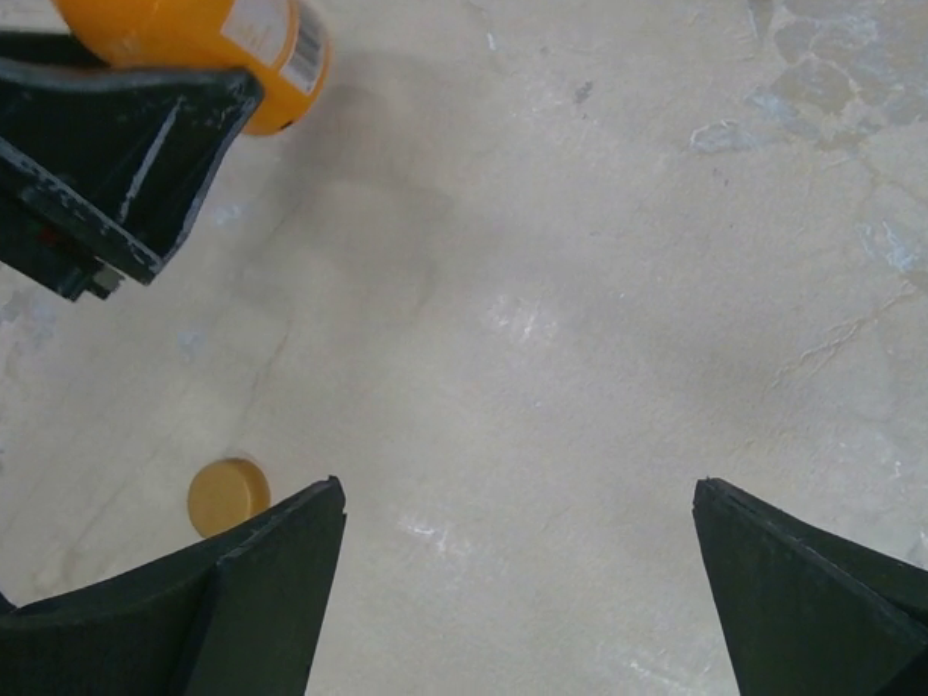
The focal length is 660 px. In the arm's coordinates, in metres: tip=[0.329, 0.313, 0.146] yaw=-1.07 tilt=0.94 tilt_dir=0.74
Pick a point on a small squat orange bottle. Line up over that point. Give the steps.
Small squat orange bottle: pixel (153, 17)
Going straight down, the gripper lands at: (618, 477)
Offset right in the image: about -0.125 m
Offset up in the image: about 0.152 m
Image right, in the arm's axes = (cos(yaw), sin(yaw)) = (cos(-1.07), sin(-1.07)) = (0.480, -0.877)
Image up, in the arm's axes = (-sin(yaw), cos(yaw)) = (0.877, 0.480)
Move = offset right * image right + offset up * image up = -0.125 * (0.480, -0.877) + 0.152 * (0.877, 0.480) = (0.073, 0.183) m
New position = tip + move = (0.329, 0.313) + (0.073, 0.183) = (0.402, 0.496) m
Distance to move = sqrt(0.073^2 + 0.183^2) = 0.197 m
Already lined up (within 0.02 m)? 0.197 >= 0.02, so no
